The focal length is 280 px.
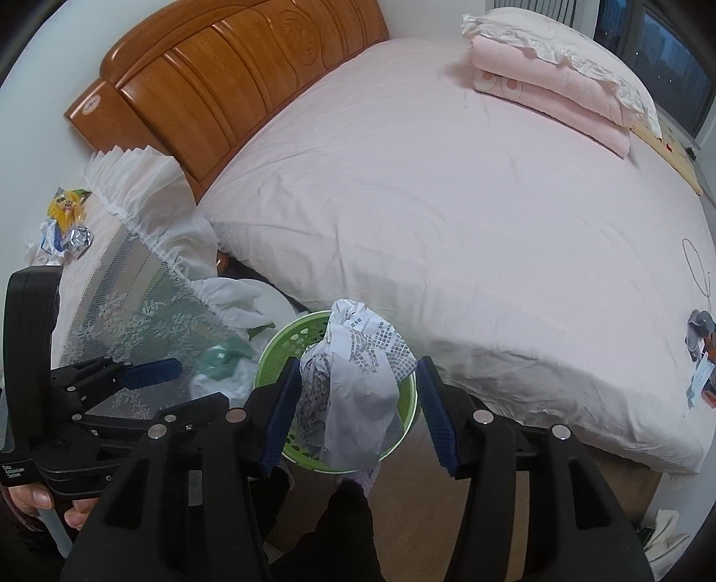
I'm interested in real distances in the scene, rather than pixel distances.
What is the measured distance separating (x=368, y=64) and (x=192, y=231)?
1.09 metres

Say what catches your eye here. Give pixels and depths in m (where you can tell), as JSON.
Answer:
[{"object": "crumpled printed paper", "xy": [358, 371]}, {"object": "pink bed", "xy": [424, 179], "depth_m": 0.567}, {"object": "lace-covered nightstand", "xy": [134, 285]}, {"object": "wrapper", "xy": [219, 358], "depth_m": 0.421}]

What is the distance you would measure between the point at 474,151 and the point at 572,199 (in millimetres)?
283

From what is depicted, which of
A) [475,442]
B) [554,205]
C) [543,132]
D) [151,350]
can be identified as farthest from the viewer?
[543,132]

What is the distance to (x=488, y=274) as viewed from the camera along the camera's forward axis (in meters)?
0.46

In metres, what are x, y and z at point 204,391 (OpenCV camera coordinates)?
(-0.287, 0.181, 0.440)

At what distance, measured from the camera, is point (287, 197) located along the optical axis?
0.60 m

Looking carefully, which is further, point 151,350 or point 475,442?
point 151,350

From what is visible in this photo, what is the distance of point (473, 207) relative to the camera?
0.52 meters

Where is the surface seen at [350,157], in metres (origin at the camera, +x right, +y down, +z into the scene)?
(-0.017, -0.341, 0.625)

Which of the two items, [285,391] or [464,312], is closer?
[285,391]

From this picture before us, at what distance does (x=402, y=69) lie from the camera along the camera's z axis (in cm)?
82.0

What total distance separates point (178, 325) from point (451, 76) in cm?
116.1

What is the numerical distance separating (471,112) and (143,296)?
0.93 m

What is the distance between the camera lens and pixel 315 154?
2.122 ft

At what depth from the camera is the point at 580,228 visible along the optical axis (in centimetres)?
46.8

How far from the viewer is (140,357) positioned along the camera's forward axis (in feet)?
0.97

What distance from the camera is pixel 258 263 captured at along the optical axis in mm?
593
